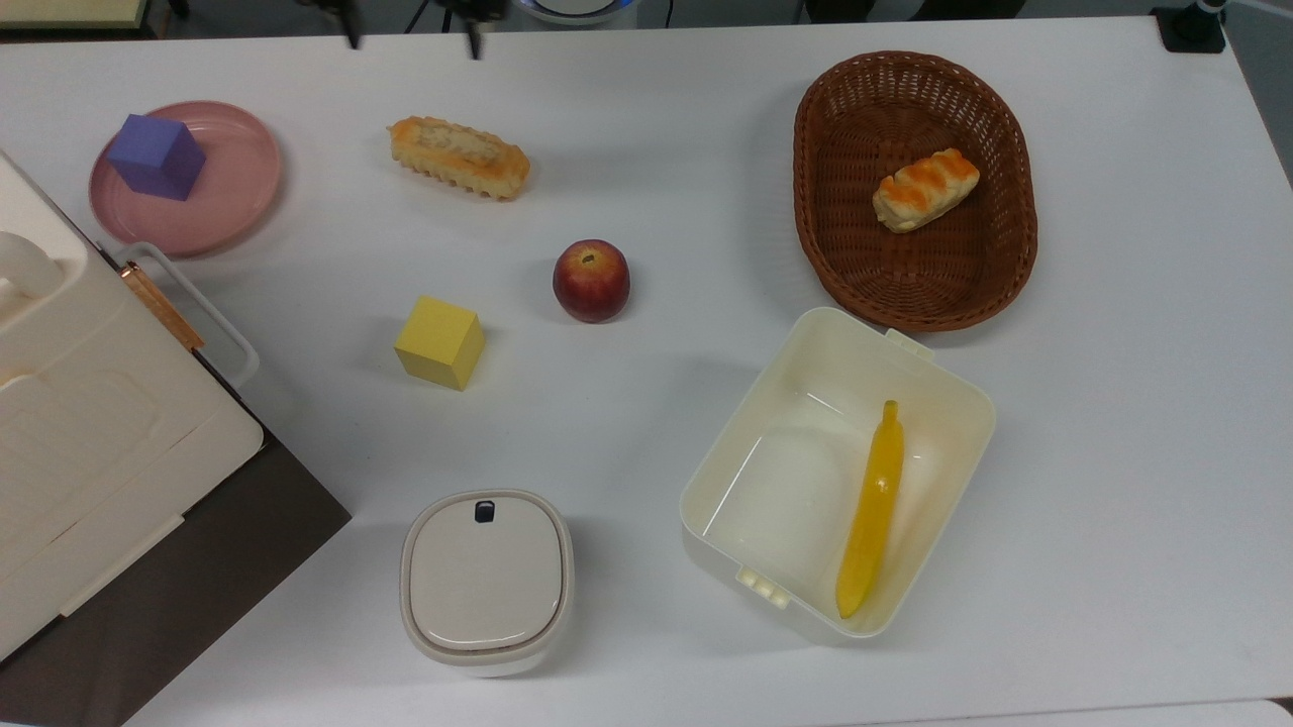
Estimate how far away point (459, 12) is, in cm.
63.4
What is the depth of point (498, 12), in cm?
63.1
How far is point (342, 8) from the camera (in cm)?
64.8
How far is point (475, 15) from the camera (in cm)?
63.6
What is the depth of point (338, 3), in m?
0.637
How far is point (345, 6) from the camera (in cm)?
65.0
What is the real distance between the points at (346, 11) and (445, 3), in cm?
8.4
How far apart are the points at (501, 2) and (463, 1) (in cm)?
2.7
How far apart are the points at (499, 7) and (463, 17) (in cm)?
3.0
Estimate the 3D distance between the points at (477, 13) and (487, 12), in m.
0.009
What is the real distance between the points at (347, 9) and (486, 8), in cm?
10.8
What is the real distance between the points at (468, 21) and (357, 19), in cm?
9.6
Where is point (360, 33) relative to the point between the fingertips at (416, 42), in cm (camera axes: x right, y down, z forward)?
-4.3, -0.7, -0.1
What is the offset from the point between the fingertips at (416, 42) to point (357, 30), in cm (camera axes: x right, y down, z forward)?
-4.3, -0.6, -0.8
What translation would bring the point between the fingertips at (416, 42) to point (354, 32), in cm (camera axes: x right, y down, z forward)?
-4.3, -0.3, -1.4
